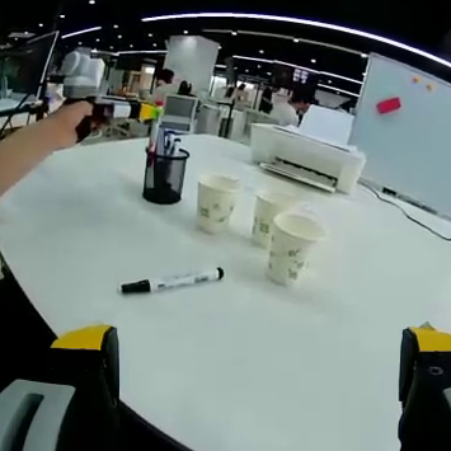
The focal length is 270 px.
**Does the paper cup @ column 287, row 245 have a width above 4 cm?
1) No
2) Yes**
2)

**Look at the pen holder @ column 163, row 186: is the paper cup to its left or its right in the photo?
1) right
2) left**
1)

